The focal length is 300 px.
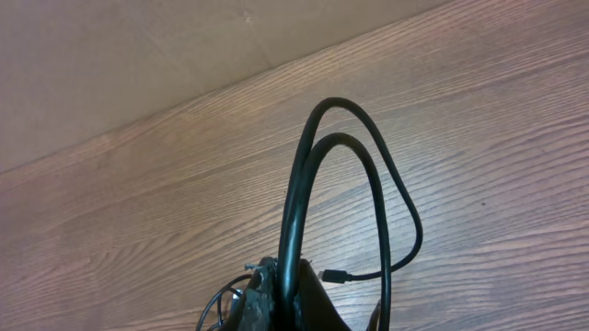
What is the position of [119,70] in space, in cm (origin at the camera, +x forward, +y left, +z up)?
(48.9, 28.5, 15.5)

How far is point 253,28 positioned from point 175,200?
31.5 centimetres

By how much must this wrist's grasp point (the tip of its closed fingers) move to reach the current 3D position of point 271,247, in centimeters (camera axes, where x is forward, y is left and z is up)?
(34.1, 3.0, -8.7)

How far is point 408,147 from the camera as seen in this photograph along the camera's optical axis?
0.426 meters

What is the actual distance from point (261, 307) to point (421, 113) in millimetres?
437

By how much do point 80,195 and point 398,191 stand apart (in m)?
0.592

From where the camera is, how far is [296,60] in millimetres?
541

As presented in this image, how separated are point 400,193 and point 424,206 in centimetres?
3.4

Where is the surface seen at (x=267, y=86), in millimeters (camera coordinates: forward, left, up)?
(540, 44, 140)

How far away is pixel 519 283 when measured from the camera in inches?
13.18

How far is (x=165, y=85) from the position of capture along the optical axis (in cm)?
54.1

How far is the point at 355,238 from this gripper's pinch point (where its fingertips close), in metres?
0.329

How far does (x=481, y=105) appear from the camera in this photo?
41.6 centimetres

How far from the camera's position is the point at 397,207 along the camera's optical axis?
0.403 meters

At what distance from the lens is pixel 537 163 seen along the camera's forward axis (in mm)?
370

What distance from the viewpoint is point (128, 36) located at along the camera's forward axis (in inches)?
17.25

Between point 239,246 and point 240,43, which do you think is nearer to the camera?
point 239,246

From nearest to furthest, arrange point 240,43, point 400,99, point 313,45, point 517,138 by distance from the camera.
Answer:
point 517,138 → point 400,99 → point 240,43 → point 313,45

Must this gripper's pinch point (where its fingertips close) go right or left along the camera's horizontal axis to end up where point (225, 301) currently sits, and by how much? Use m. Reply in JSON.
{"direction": "left", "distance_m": 0.094}

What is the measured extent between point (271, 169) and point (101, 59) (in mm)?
317

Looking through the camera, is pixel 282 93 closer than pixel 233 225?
No

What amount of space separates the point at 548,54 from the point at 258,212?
471mm

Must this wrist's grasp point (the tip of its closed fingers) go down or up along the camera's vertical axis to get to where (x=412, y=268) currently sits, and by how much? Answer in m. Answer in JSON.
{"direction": "down", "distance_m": 0.097}

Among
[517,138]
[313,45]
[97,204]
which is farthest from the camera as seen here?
[97,204]

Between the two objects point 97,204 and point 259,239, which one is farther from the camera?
point 97,204

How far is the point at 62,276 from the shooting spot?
53.0 centimetres

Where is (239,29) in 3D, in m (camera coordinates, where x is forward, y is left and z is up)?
(0.465, 0.081, 0.210)
